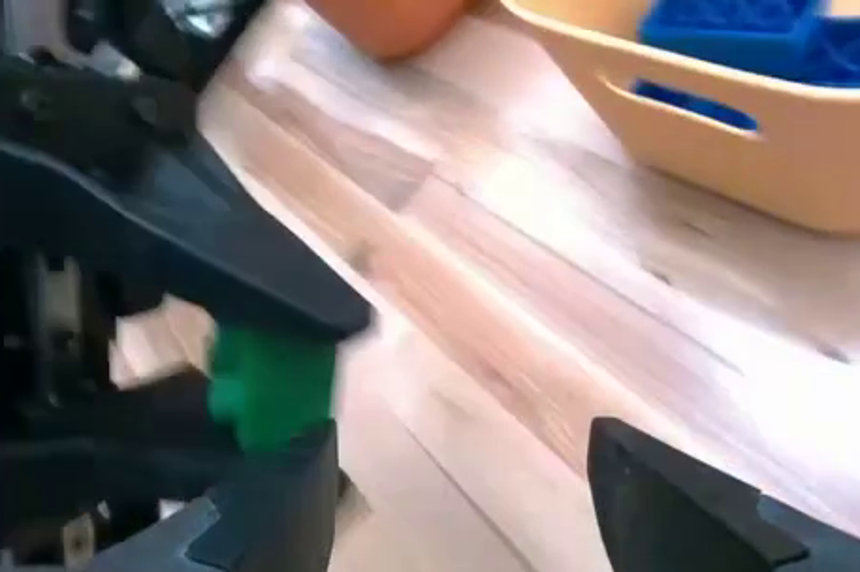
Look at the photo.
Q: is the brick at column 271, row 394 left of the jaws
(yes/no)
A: yes
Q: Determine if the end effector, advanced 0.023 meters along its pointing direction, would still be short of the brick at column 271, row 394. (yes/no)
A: no
